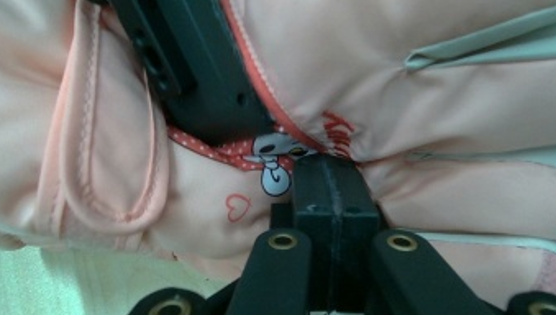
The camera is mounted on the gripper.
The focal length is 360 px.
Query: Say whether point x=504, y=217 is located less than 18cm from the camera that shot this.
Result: Yes.
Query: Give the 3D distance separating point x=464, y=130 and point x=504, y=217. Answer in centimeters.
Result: 2.7cm.
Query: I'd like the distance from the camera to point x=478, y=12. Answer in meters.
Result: 0.072m.
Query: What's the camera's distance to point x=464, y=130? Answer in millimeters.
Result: 87mm.
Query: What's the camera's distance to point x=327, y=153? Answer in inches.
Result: 4.1in.
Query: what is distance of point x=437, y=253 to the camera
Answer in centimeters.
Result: 6.7cm.
